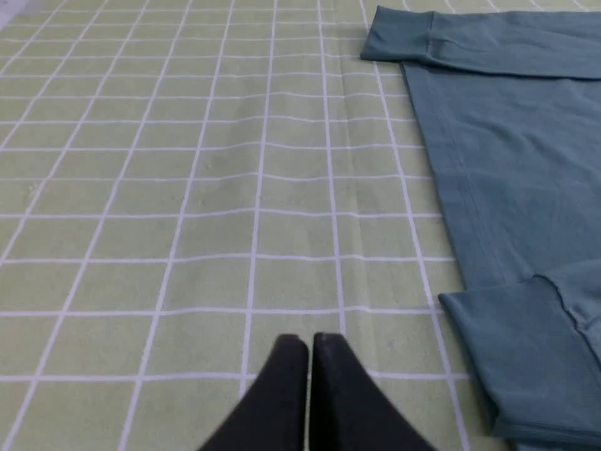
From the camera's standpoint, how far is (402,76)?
0.492 m

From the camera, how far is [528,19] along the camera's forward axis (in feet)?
1.873

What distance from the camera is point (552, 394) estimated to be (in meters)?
0.248

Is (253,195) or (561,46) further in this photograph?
(561,46)

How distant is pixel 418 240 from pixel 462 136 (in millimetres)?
122

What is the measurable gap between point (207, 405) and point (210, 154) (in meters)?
0.202

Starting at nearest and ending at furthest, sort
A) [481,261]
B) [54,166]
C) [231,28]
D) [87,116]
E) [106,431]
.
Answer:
[106,431], [481,261], [54,166], [87,116], [231,28]

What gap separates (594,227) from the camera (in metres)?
0.336

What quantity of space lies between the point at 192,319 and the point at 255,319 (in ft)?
0.104

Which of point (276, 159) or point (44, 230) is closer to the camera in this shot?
point (44, 230)

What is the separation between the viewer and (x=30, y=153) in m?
0.401

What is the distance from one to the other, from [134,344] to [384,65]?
1.141 feet

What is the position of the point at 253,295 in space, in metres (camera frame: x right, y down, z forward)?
(-0.024, 0.037, 0.295)

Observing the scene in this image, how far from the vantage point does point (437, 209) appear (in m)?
0.351

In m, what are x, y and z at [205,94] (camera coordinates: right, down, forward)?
(-0.079, -0.108, 0.470)

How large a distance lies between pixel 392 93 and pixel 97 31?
313 mm

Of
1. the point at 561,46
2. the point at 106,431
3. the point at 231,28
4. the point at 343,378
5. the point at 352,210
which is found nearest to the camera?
the point at 343,378

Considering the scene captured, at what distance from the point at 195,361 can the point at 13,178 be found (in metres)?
0.205

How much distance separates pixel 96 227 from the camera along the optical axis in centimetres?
33.9

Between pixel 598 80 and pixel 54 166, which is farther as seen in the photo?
pixel 598 80

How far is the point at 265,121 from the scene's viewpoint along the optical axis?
1.428ft

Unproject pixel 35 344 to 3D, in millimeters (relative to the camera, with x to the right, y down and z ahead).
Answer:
(-128, 58, 273)

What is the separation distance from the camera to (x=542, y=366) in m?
0.260
